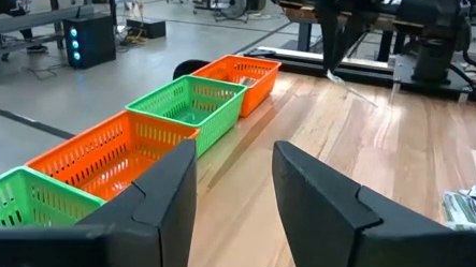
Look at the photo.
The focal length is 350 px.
Robot, how far are your fingertips from the green basket at <24, 199>, in inches? 11.4
